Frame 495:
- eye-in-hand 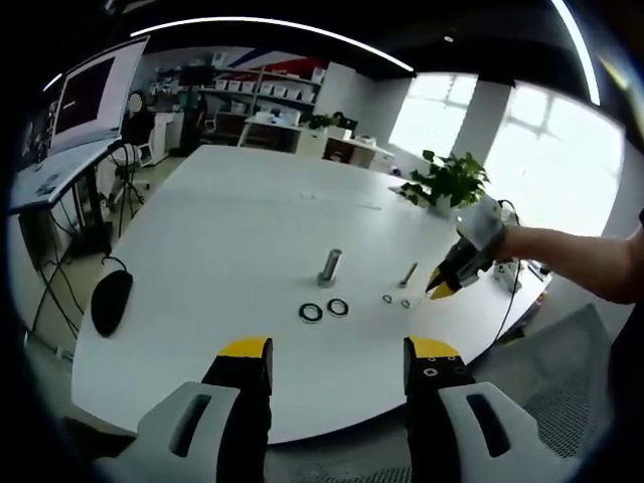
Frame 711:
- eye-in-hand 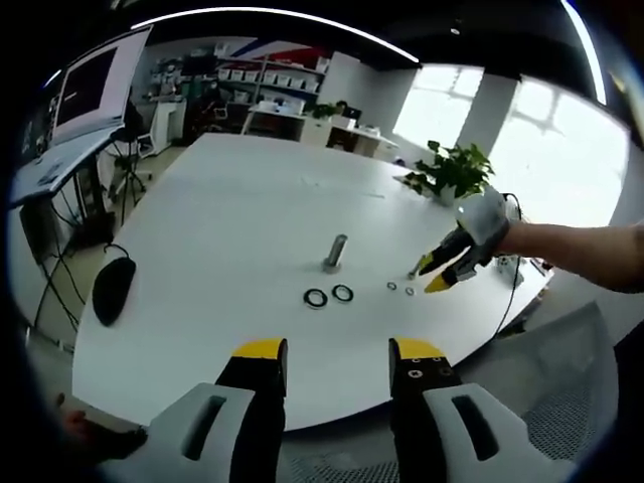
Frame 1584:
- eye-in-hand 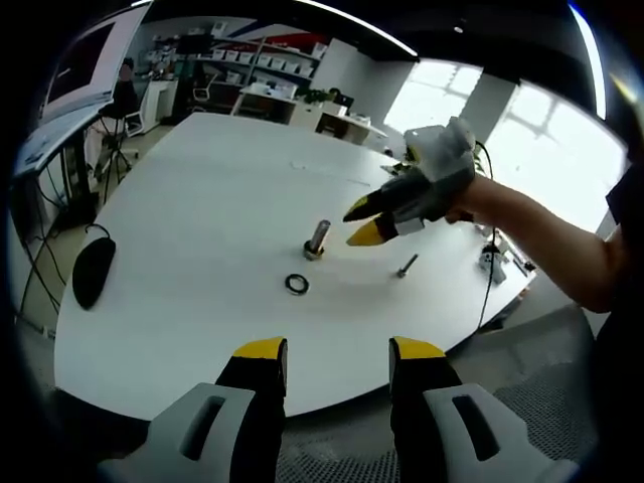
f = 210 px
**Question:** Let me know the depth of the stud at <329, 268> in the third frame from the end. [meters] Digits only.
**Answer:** 0.348

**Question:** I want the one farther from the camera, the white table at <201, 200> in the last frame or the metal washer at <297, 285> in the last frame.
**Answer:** white table

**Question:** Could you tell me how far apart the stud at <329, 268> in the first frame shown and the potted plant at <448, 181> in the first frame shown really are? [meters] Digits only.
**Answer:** 0.853

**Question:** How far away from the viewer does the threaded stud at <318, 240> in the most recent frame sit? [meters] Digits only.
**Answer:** 0.341

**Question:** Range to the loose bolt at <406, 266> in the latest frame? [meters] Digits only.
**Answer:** 0.418

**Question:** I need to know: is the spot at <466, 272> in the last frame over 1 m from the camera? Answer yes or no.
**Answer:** no

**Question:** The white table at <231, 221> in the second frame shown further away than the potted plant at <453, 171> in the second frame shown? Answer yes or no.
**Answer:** no

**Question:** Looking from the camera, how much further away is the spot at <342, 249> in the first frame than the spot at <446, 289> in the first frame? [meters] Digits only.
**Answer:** 0.146

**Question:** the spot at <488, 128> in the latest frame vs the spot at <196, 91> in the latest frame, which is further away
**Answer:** spot at <196, 91> in the latest frame

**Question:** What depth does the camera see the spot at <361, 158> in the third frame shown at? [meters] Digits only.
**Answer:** 1.023

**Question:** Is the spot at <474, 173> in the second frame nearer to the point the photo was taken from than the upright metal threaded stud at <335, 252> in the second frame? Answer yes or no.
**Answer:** no

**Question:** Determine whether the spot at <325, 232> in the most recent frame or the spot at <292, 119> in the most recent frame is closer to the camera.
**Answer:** spot at <325, 232> in the most recent frame

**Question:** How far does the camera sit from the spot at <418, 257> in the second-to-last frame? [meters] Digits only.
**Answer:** 0.493

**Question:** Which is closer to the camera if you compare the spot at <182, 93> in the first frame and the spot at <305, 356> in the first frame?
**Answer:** spot at <305, 356> in the first frame

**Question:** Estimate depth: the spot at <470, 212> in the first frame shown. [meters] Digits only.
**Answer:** 0.272

